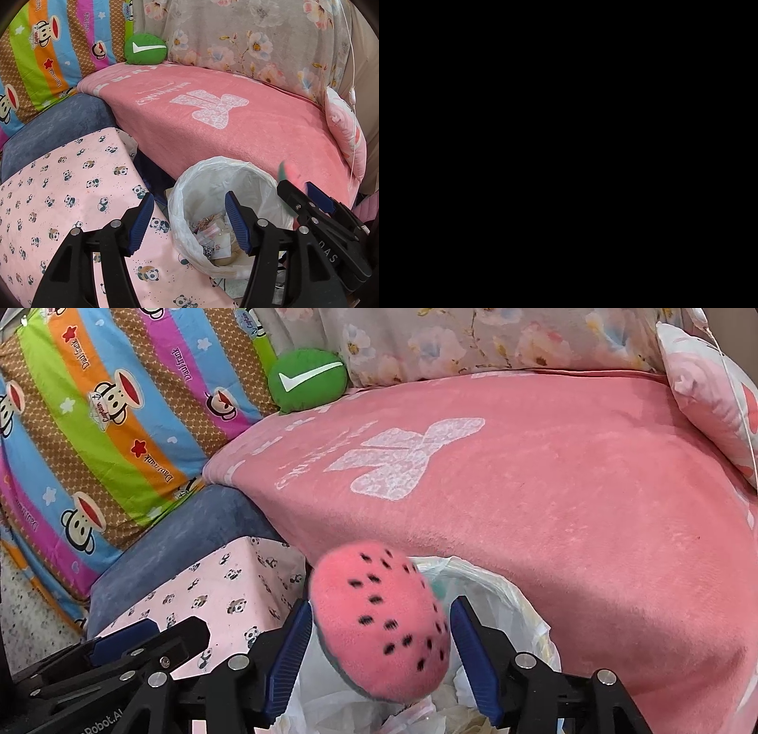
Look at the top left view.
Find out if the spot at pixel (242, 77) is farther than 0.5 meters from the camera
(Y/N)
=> Y
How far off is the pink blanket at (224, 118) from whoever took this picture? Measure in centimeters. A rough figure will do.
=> 43 centimeters
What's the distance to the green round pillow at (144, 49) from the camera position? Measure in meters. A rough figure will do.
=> 0.92 meters
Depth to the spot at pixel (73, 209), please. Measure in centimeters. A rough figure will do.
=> 23 centimeters
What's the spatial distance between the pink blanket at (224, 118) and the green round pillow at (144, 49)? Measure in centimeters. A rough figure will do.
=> 98 centimeters
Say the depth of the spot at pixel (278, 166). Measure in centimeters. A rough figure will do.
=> 31 centimeters
